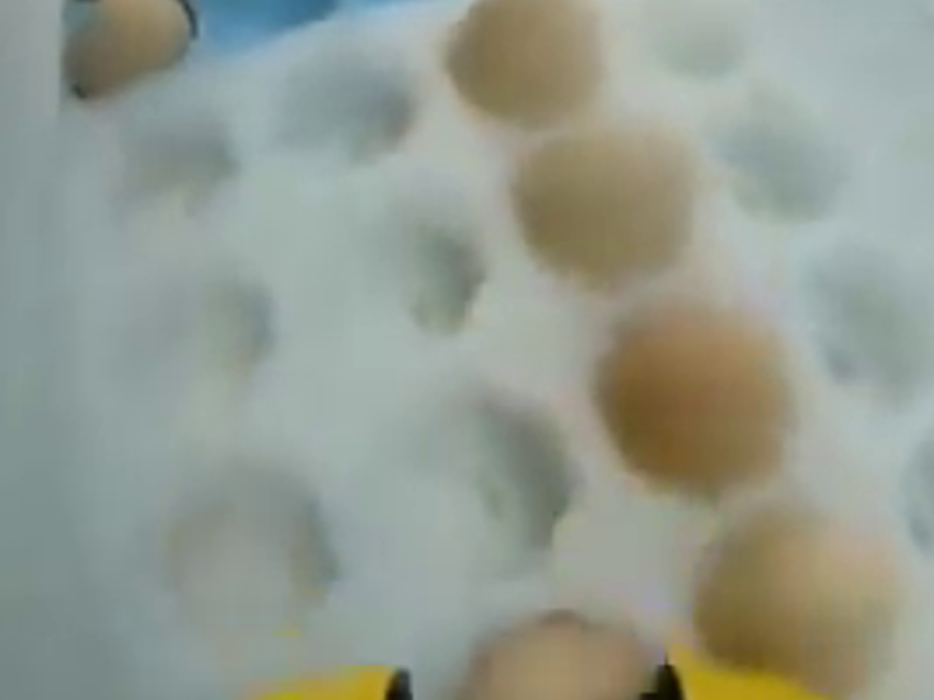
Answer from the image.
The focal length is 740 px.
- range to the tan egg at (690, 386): 146 millimetres.
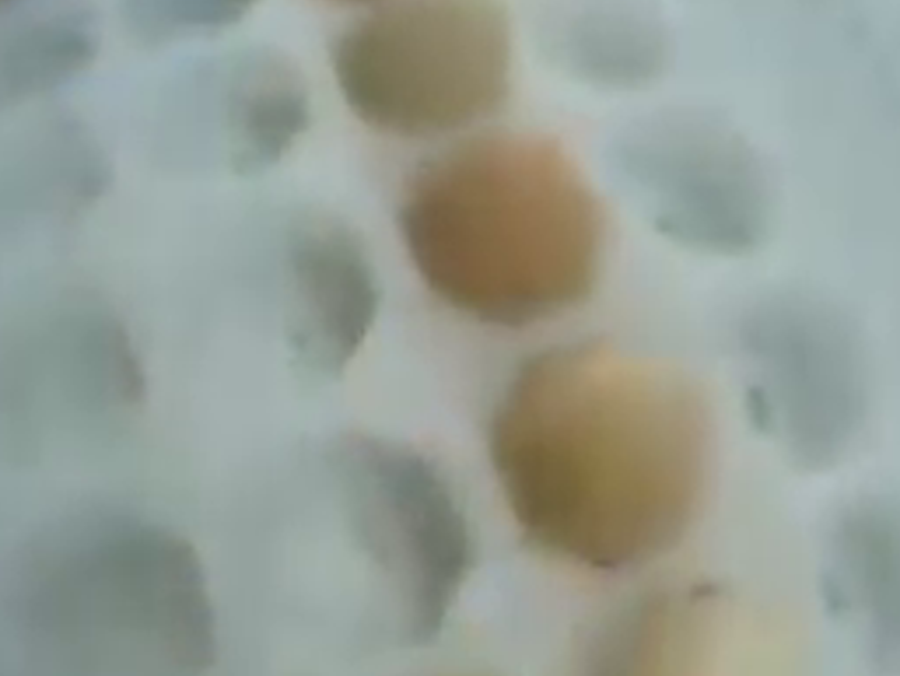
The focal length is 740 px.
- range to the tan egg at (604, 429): 133 millimetres.
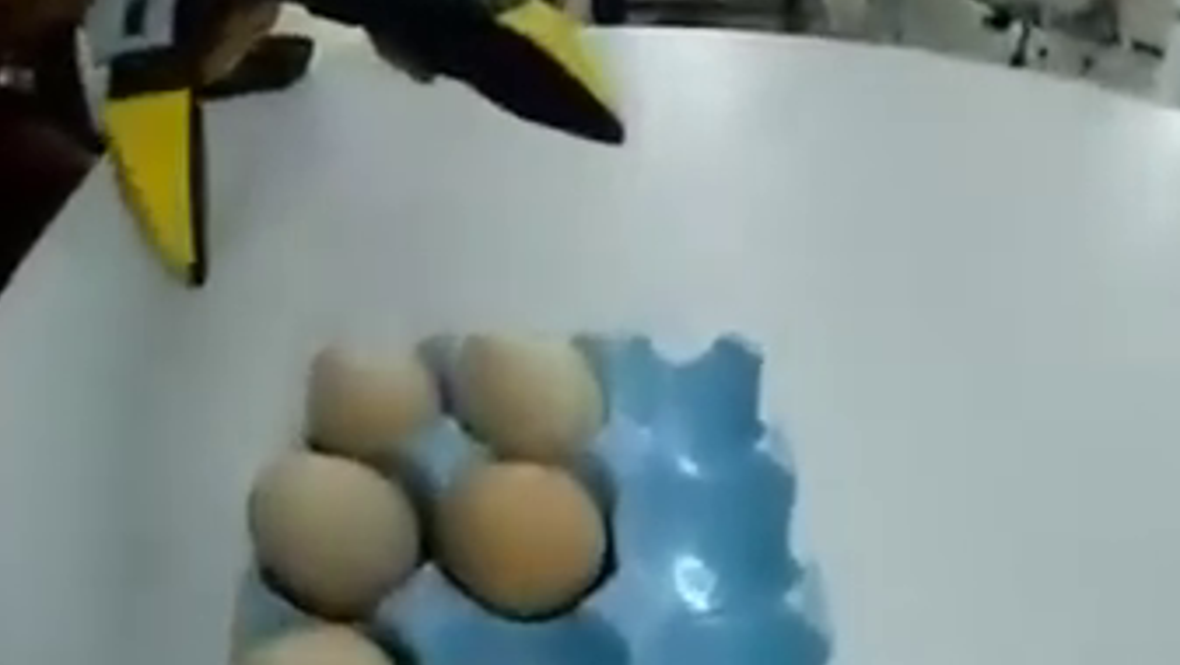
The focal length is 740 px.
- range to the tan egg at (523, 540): 167 millimetres.
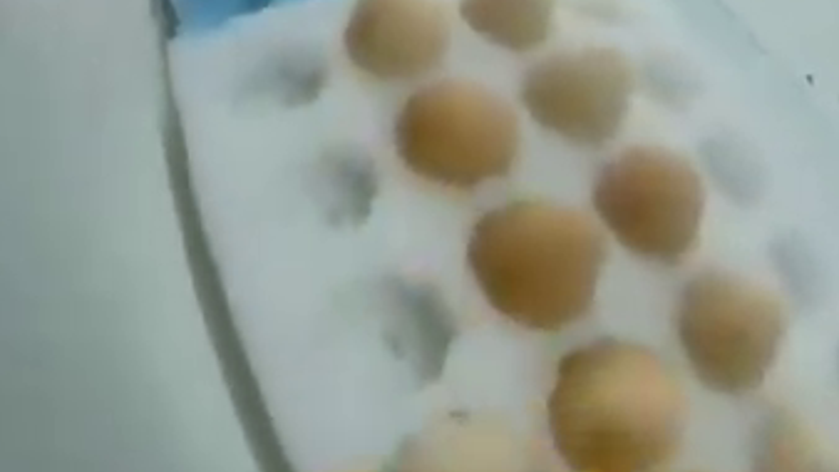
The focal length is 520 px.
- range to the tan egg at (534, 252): 149 millimetres.
